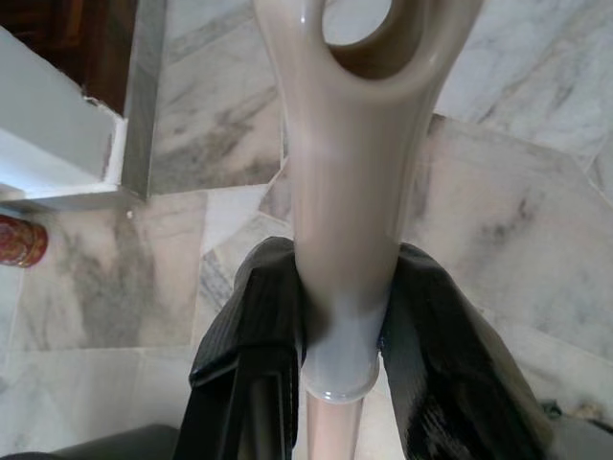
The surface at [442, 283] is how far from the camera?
approx. 7.3 centimetres
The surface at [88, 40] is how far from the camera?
approx. 76.5 centimetres
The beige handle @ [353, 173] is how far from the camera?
approx. 6.0 centimetres
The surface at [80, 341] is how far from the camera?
approx. 82.3 centimetres
